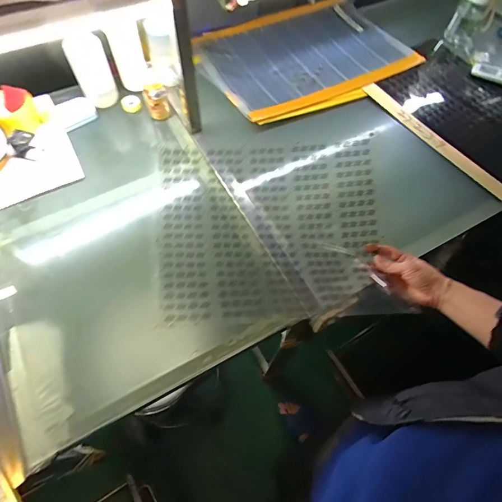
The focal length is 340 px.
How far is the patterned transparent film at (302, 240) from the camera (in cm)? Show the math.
Opposite edges: (161, 307), (414, 309)
Real size ≈ 42.8 cm
Size in pixels = √((414 - 161)² + (309 - 307)²) = 253 px
Distance from the camera = focal length · real size / size in pixels = 340 · 42.8 / 253 = 57.5 cm
